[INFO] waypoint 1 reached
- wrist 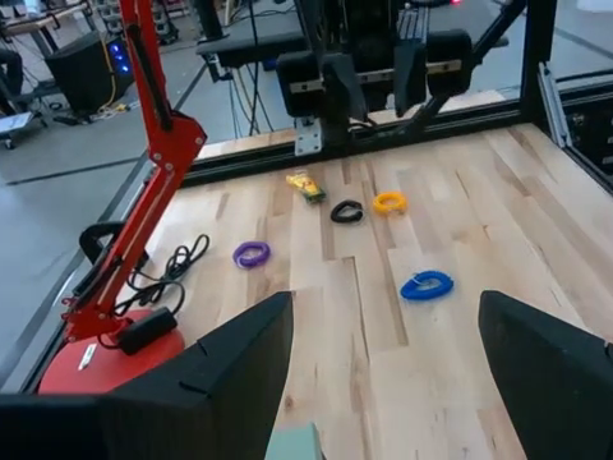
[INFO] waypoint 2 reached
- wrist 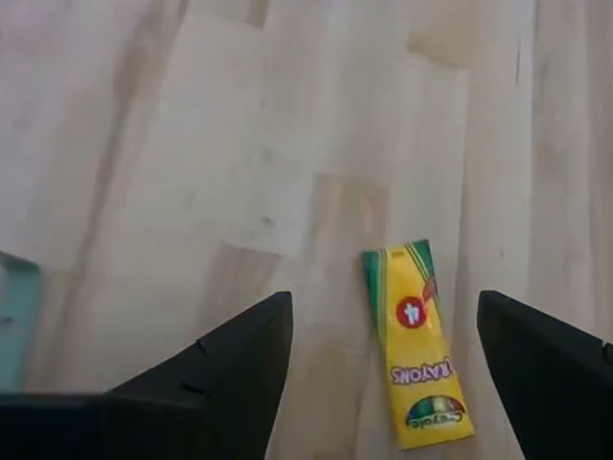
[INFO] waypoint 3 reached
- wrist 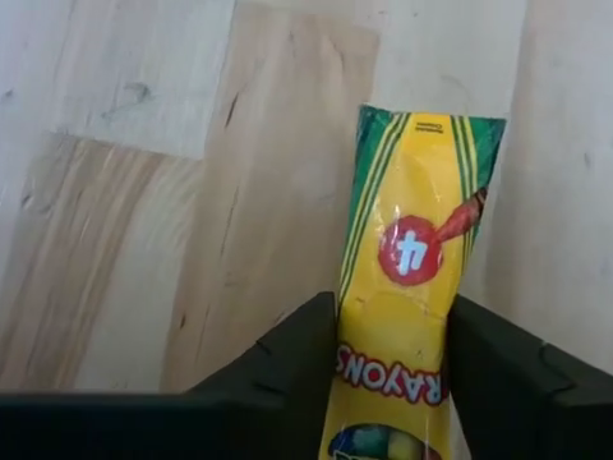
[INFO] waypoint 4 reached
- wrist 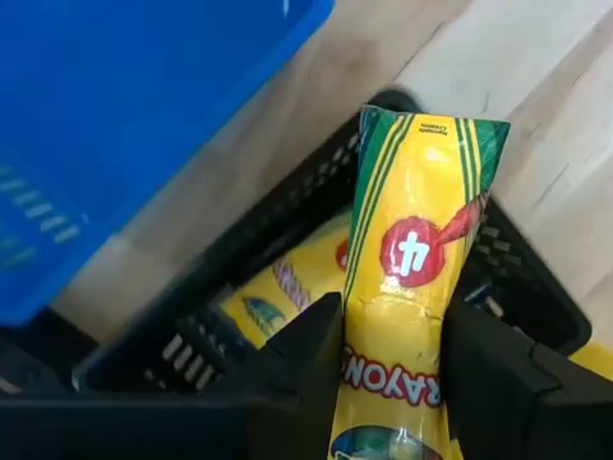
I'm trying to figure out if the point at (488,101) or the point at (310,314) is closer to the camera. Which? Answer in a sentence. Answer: It looks like the point at (310,314) is nearer.
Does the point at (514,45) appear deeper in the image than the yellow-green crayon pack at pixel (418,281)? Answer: yes
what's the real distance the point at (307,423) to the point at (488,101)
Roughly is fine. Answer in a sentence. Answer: It's about 15 cm.
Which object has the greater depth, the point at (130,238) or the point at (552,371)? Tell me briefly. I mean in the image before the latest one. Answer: Probably the point at (130,238).
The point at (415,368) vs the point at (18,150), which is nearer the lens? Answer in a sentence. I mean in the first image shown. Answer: The point at (415,368) sits closer.
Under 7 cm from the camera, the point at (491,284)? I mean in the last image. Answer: no
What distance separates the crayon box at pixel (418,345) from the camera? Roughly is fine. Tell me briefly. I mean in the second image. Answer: Depth: 19 cm.
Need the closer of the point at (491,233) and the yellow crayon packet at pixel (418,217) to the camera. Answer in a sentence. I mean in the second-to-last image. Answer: It looks like the yellow crayon packet at pixel (418,217) is nearer.
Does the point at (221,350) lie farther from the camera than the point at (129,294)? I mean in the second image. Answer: no
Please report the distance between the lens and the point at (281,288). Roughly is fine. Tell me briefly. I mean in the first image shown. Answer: Depth: 53 cm.
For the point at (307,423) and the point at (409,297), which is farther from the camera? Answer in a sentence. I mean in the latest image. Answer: The point at (409,297) is further.
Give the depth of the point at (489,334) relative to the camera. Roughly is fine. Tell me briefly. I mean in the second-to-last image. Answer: Depth: 8 cm.
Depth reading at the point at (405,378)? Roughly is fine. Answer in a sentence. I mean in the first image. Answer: It's 39 cm away.
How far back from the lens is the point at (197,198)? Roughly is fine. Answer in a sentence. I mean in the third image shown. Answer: The camera is 12 cm from the point at (197,198).
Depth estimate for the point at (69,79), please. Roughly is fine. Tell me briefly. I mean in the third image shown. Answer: Depth: 12 cm.
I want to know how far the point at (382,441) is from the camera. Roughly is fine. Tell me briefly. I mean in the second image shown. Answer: Approximately 20 cm.
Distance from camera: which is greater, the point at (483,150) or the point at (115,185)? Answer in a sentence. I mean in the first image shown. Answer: The point at (115,185) is deeper.
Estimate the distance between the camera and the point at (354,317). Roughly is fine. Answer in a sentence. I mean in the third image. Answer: I'd estimate 9 cm.
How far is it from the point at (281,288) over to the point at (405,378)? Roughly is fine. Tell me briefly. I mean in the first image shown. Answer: Just about 20 cm.
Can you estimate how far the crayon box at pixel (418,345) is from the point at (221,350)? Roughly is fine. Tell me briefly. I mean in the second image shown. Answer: Somewhere around 14 cm.
